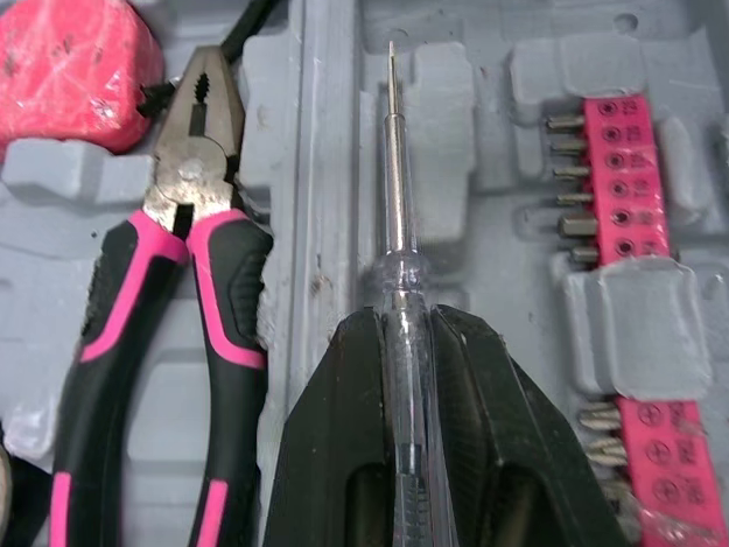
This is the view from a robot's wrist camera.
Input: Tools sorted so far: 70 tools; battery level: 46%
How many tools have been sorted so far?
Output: A total of 70 tools have been sorted so far.
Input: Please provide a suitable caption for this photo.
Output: A gripper holds a clear-handled screwdriver above a grey tool case containing pliers and bits in pink holders.
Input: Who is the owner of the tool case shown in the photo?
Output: The owner of the tool case cannot be determined from the photo.
Input: How far is the pink tape measure at (61, 64) from me, looking through this camera? Answer in inches. Leave out the unit.
Output: 5.3
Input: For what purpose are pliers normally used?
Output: Pliers are normally used for gripping, bending and cutting materials such as wire.
